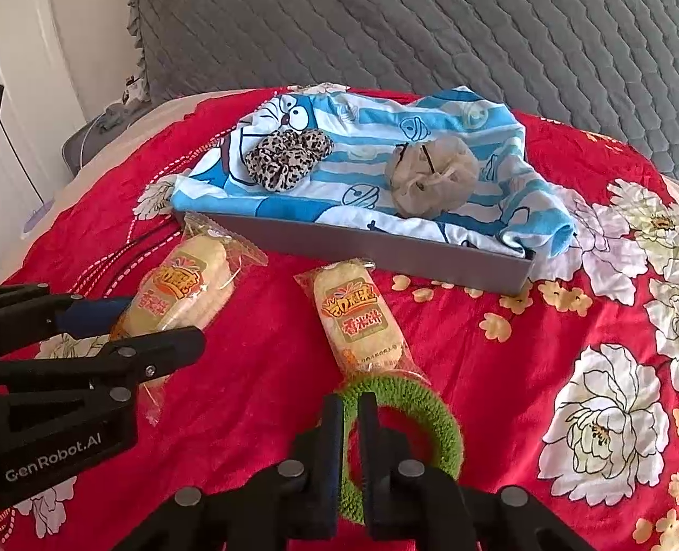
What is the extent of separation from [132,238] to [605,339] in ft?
1.404

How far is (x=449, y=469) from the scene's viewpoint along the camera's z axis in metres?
0.131

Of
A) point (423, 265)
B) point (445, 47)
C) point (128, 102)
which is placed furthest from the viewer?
point (128, 102)

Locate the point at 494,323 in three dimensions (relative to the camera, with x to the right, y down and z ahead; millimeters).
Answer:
(103, 30, 201)

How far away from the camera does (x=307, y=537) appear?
0.056 meters

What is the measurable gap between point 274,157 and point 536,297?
0.271m

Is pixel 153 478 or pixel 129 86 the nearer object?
pixel 153 478

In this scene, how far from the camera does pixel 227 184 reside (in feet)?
1.083

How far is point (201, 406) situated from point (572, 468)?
9.08 inches

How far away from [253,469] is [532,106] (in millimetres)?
659

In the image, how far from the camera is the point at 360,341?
18.2 cm

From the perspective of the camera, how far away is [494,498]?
0.190ft

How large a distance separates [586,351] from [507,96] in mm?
512

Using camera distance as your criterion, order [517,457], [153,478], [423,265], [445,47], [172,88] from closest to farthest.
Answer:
1. [517,457]
2. [153,478]
3. [423,265]
4. [445,47]
5. [172,88]

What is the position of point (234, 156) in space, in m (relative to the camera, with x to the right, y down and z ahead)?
(-0.115, -0.133, 0.336)

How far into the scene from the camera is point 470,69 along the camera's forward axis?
47.4 cm

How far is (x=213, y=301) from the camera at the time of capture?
0.152 m

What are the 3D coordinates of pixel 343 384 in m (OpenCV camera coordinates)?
(0.002, 0.057, 0.168)

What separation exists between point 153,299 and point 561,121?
663 millimetres

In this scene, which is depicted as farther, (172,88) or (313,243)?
(172,88)

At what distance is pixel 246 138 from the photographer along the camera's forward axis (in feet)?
1.103

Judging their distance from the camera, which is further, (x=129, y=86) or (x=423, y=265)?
(x=129, y=86)

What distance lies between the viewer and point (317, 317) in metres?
0.221
